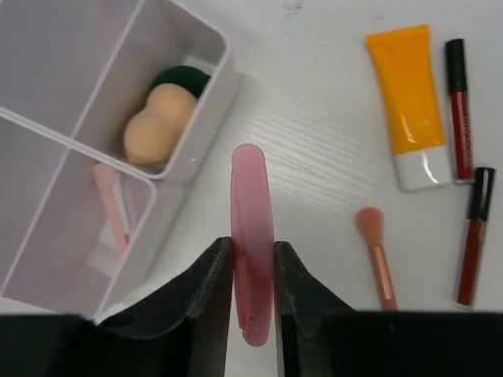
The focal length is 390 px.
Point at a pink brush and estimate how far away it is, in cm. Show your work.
Location: (251, 214)
Edge pixels: (249, 145), (255, 345)
Apparent size = sqrt((255 - 249)^2 + (345 - 145)^2) = 200 px
Physical size: about 7.9 cm
Distance = focal length * physical size / apparent size = 390 * 7.9 / 200 = 15.4 cm
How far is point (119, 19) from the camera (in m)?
0.27
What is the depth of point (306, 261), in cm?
28.9
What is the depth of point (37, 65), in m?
0.22
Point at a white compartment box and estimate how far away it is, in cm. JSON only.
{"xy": [64, 43], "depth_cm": 23.5}
